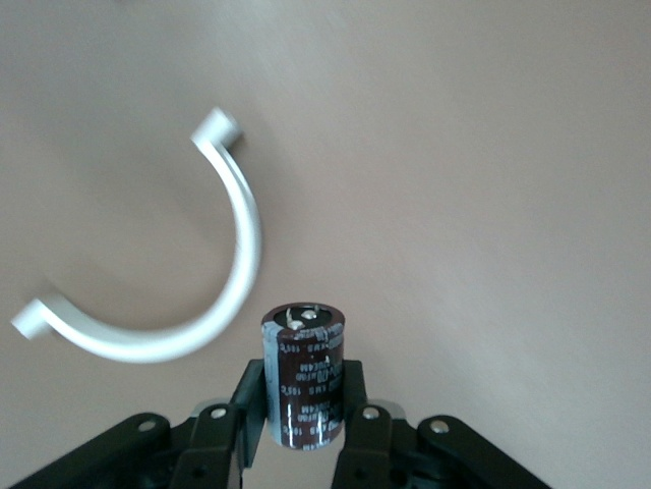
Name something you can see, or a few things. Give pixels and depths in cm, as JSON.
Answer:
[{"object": "table", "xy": [488, 153], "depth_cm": 25.8}]

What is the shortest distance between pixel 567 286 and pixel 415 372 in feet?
0.398

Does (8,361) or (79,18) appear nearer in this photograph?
(79,18)

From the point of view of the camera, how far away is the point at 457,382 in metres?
0.285

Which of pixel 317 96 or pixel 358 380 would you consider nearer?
pixel 358 380

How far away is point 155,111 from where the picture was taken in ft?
0.846

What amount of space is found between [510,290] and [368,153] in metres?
0.136

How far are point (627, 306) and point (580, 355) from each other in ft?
0.152

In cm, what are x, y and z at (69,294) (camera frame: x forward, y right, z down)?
(28.0, -18.5, 3.3)

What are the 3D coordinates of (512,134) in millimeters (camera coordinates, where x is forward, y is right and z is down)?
(256, 120, -74)

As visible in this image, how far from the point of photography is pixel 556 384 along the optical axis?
284 mm

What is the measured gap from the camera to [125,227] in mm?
271

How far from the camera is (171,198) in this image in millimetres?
267

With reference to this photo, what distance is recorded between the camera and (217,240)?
0.271 metres

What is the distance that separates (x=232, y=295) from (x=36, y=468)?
22.1 cm

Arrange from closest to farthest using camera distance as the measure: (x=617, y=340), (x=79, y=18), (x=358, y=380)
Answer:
(x=358, y=380) → (x=79, y=18) → (x=617, y=340)

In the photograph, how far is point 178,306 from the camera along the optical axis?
0.917 ft

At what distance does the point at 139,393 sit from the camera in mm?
292
